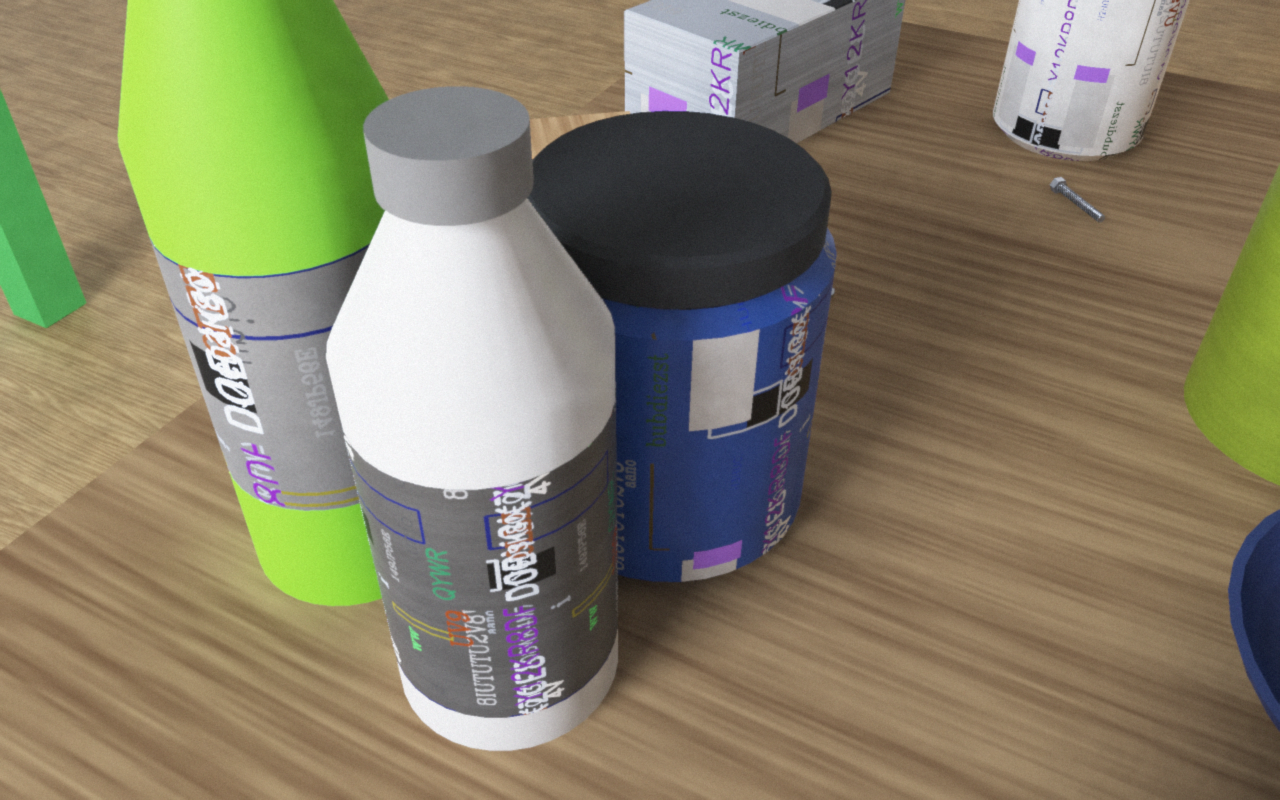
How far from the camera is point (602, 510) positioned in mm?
242

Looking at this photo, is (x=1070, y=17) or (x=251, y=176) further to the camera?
(x=1070, y=17)

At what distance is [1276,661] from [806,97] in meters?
0.331

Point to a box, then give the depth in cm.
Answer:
(761,59), 47.8 cm

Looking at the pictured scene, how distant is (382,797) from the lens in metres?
0.266

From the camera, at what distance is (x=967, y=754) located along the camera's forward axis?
0.906 ft

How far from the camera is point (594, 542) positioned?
0.245 meters

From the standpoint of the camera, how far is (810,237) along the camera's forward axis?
0.847 feet

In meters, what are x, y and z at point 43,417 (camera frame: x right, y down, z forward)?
(-0.813, 0.024, 1.457)

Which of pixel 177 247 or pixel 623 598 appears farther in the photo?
pixel 623 598

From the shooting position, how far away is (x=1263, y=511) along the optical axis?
13.49 inches

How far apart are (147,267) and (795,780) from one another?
1.718 metres

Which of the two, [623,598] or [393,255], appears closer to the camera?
[393,255]

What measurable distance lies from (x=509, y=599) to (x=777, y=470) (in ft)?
0.308

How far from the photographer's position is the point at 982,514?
1.118 feet

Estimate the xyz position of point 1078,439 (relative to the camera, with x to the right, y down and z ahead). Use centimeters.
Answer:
(15.1, 1.4, 36.8)

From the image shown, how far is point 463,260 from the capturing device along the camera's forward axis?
0.647 ft

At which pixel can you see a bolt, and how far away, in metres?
(1075, 198), 0.485 metres

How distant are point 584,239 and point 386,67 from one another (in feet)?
7.434
